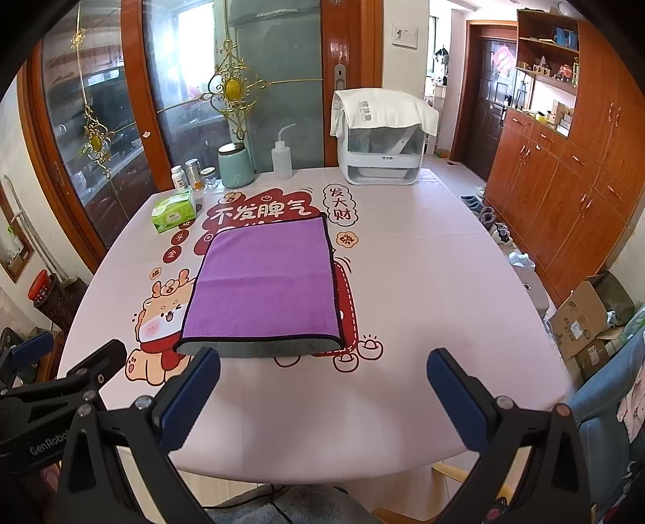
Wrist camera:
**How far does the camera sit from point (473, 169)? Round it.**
2.57 metres.

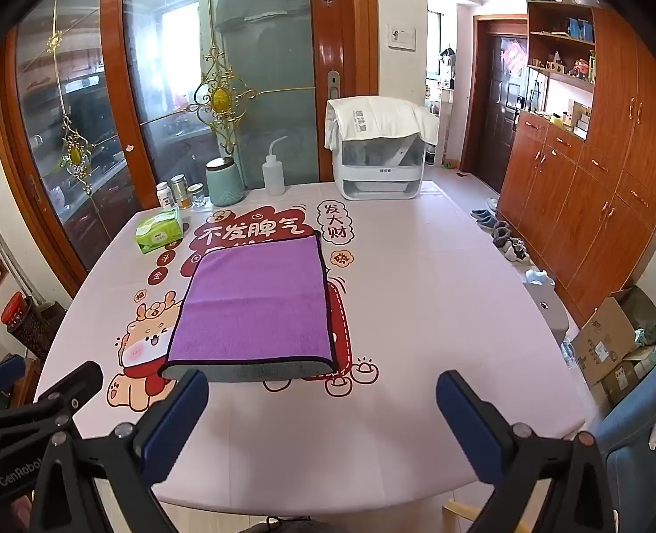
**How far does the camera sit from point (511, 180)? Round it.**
1.81 metres.

